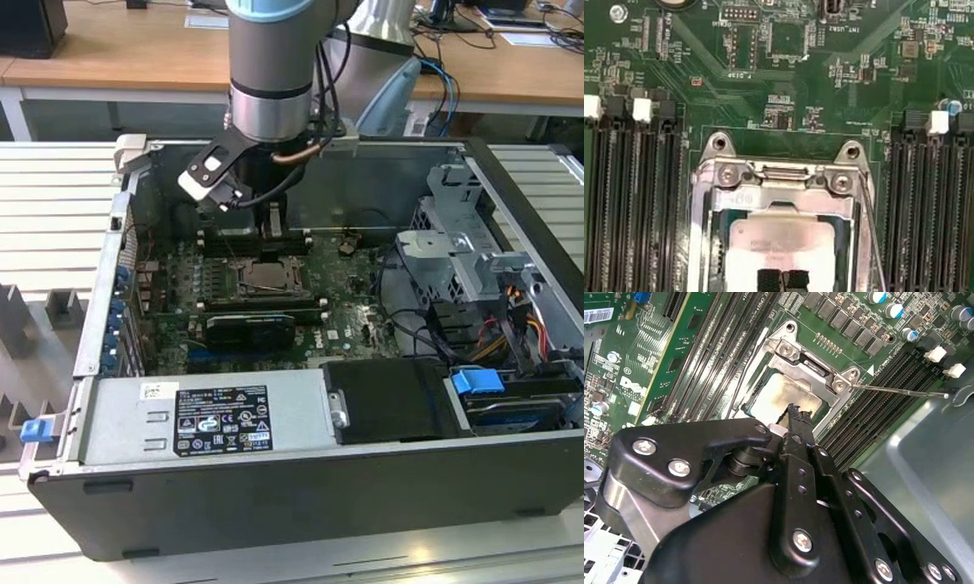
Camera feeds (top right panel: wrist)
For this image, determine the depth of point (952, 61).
196 millimetres.
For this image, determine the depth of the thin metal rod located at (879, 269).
199 millimetres.
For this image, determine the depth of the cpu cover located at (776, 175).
191 millimetres.
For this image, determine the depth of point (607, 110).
175 millimetres.
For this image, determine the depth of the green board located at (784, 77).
194 millimetres.
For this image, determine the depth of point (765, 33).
192 millimetres.
